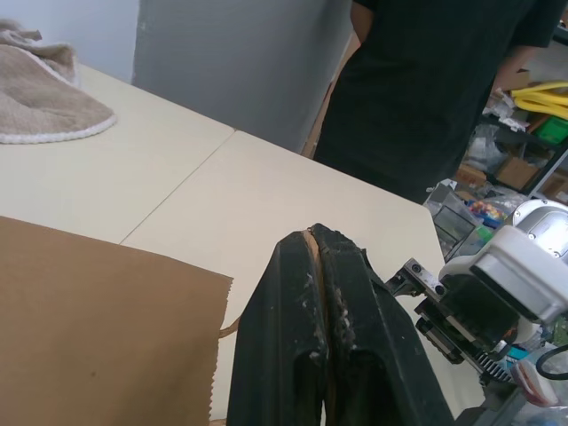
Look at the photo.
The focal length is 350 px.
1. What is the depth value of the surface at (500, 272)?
15.4 cm
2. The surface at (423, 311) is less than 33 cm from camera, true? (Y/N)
Y
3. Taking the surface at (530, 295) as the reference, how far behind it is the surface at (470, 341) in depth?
4.8 cm
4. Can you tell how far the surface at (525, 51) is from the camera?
74.6 cm
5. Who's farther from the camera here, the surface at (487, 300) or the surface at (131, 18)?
the surface at (131, 18)
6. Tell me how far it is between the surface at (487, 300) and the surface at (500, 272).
4.4 cm
